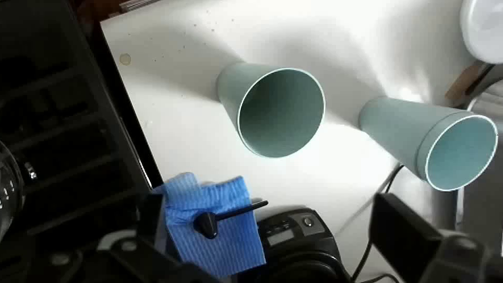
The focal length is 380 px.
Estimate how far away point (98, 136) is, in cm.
43.9
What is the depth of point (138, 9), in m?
0.417
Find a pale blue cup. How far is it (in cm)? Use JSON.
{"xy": [429, 139], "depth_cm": 39.8}
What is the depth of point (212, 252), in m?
0.527
